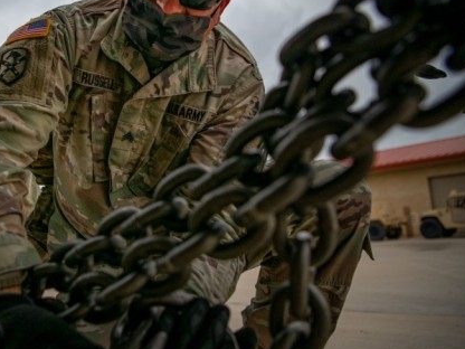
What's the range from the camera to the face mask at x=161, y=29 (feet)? 4.0
